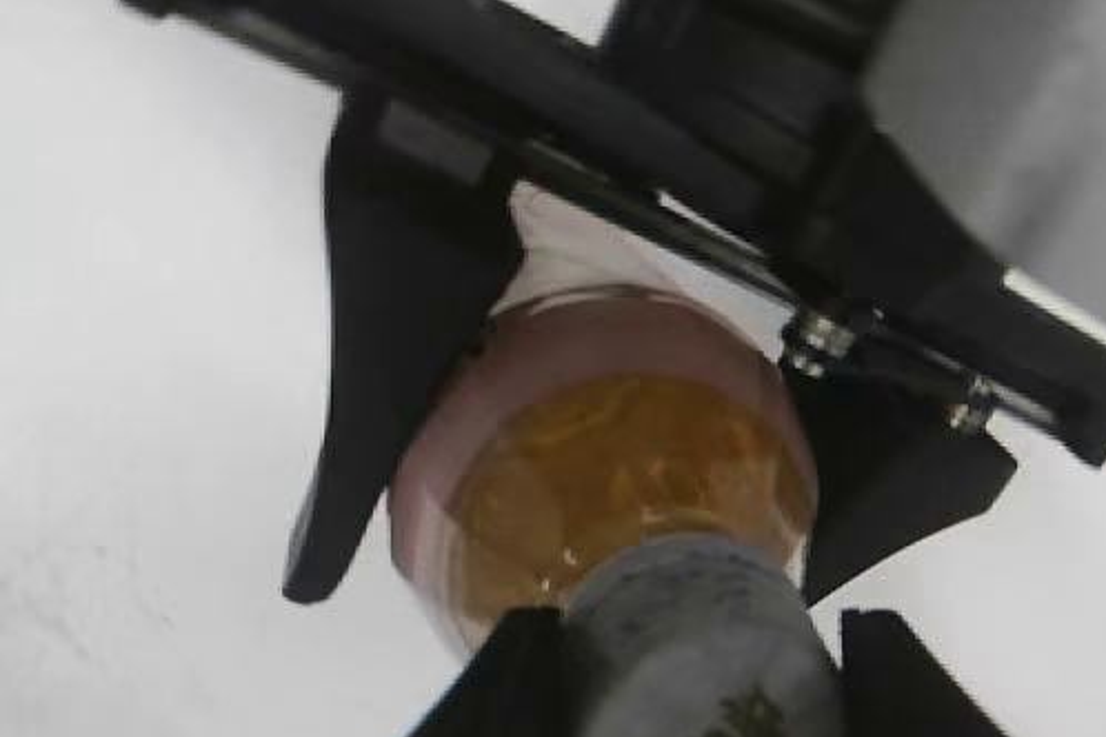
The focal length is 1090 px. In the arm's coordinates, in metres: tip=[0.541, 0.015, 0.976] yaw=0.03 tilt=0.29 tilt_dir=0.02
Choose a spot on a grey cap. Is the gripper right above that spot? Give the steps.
Grey cap: pixel (707, 735)
Going straight down, the gripper lands at: (705, 696)
Error right in the picture ≈ -0.005 m
Error up in the picture ≈ 0.007 m (measured in the arm's xy plane; from this camera angle, the point appears below the landing spot)
Picture right, in the arm's axes = (cos(yaw), sin(yaw)) = (cos(0.03), sin(0.03)) = (1.000, 0.030)
Picture up, in the arm's axes = (-sin(yaw), cos(yaw)) = (-0.030, 1.000)
Move = error right × picture right + error up × picture up = -0.005 × (1.000, 0.030) + 0.007 × (-0.030, 1.000) = (-0.005, 0.007) m
Target = tip + move = (0.541, 0.015) + (-0.005, 0.007) = (0.536, 0.022) m
Length of the move = √((-0.005)² + 0.007²) = 0.009 m
Lined up (within 0.02 m)? 0.009 < 0.02, so yes
